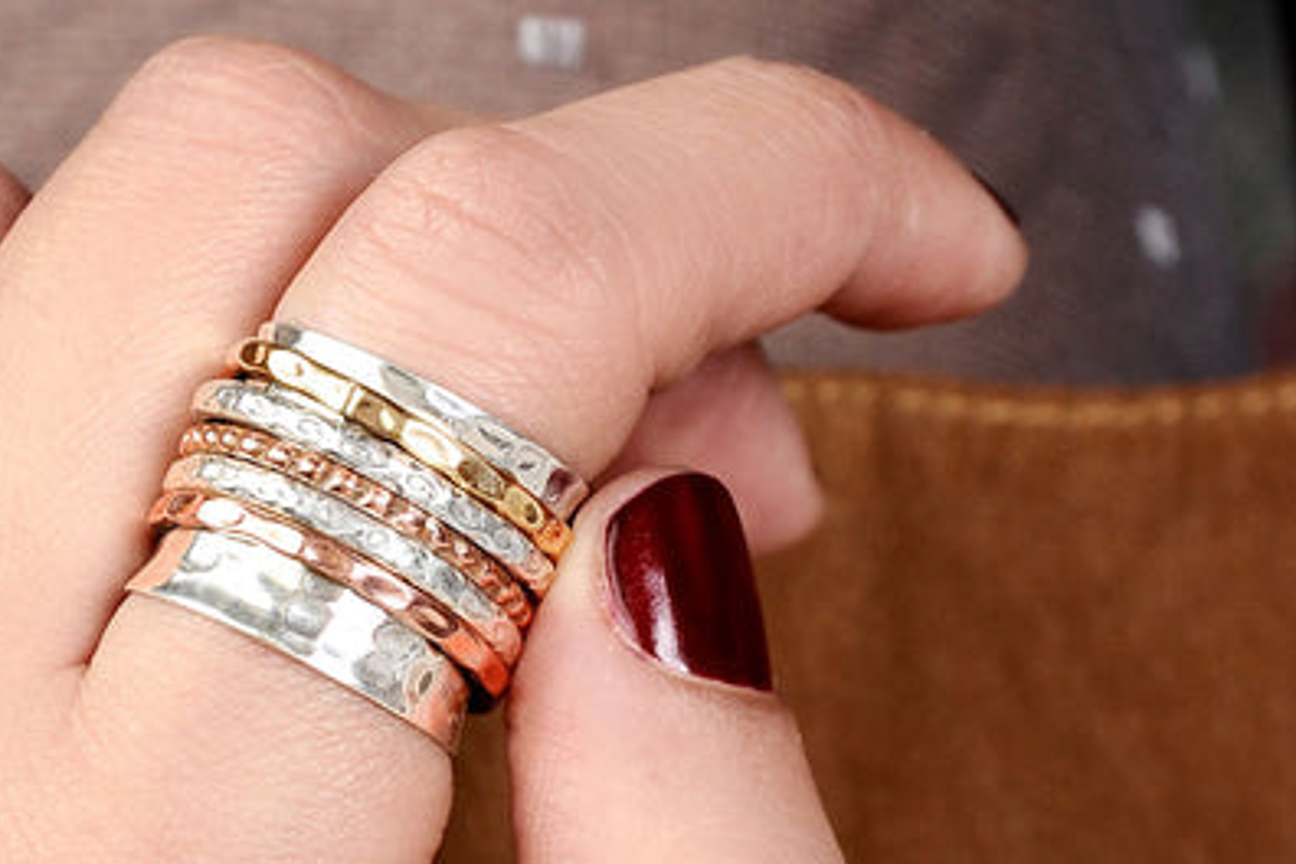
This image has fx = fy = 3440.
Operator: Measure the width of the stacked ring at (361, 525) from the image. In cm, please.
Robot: about 2.0 cm
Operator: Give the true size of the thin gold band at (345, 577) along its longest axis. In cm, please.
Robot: about 2.0 cm
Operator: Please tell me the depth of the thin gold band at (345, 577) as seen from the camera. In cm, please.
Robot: about 17.6 cm
